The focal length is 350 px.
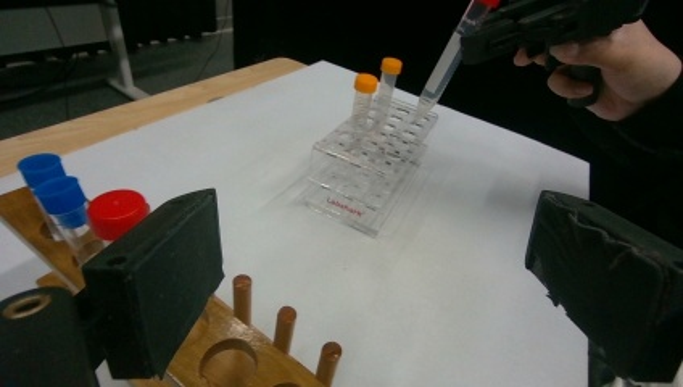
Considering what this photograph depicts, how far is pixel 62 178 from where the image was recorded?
15.6cm

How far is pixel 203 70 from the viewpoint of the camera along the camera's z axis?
2.08 m

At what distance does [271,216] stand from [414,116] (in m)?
0.20

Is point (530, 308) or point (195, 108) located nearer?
point (530, 308)

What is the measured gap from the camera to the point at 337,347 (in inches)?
6.57

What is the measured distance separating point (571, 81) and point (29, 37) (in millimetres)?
1822

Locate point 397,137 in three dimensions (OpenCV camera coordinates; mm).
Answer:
(56, -57, 356)

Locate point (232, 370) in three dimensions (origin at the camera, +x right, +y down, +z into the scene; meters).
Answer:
(-0.046, 0.074, 0.146)

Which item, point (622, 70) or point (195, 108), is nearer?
point (622, 70)

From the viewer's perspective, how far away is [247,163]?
0.39m

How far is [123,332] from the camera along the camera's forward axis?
0.199 ft

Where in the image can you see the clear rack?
(366, 173)

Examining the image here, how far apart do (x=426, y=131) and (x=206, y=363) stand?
1.007 ft

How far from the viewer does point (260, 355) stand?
0.15 metres

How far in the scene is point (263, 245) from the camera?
30.6cm

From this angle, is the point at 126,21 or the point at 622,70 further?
the point at 126,21

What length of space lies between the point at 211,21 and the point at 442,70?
264.9 cm

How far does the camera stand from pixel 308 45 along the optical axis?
1.36 metres
